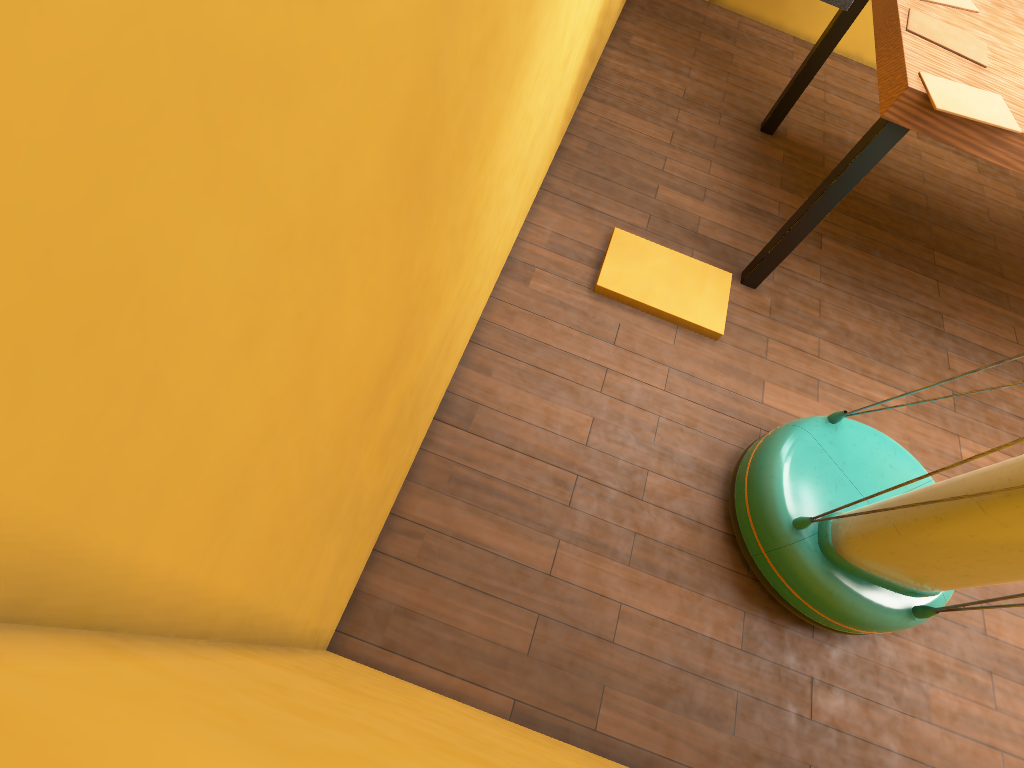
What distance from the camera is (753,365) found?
1.671 m

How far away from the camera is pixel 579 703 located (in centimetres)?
112.9

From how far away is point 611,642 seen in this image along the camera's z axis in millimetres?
1199

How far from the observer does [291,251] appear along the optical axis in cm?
30.6

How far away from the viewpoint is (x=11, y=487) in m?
0.180

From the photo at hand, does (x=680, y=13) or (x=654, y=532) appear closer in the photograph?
(x=654, y=532)

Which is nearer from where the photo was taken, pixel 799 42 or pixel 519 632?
pixel 519 632

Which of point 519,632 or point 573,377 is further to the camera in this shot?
point 573,377

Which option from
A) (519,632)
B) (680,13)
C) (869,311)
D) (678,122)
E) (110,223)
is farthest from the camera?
(680,13)

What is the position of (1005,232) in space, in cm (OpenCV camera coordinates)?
(221.8, -68.1, 231.5)

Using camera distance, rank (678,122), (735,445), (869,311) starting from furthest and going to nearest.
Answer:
(678,122)
(869,311)
(735,445)

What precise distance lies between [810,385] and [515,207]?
111.9 cm

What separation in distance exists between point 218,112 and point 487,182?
0.667 meters

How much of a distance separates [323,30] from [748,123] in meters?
2.575

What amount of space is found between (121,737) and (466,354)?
53.84 inches

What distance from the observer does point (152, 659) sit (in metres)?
0.243

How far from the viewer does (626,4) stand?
2.613 metres

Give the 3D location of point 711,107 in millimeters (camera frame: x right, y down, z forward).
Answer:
(901, -1248, 2325)

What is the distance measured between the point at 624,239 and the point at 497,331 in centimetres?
59.3

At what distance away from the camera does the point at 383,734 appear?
0.284 m

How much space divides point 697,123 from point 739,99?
353 millimetres

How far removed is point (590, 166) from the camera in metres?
1.974

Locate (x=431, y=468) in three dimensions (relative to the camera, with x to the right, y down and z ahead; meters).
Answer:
(-0.204, 0.215, 1.308)
